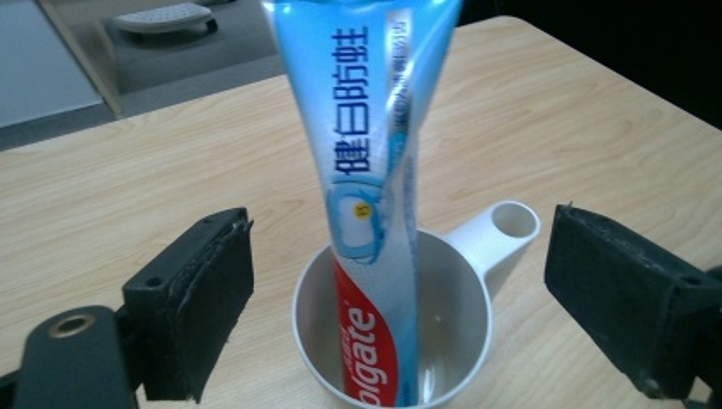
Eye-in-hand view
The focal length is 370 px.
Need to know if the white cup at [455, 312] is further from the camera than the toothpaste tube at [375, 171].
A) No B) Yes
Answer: B
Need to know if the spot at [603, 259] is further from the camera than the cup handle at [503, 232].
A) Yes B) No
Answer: B
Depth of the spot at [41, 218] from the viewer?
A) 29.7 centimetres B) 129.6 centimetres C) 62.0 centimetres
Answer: A
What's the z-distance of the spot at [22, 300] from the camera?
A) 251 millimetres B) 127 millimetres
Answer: A
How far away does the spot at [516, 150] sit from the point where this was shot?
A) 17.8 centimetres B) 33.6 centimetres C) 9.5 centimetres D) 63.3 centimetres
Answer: B
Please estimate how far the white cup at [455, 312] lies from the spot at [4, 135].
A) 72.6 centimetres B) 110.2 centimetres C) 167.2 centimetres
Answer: C
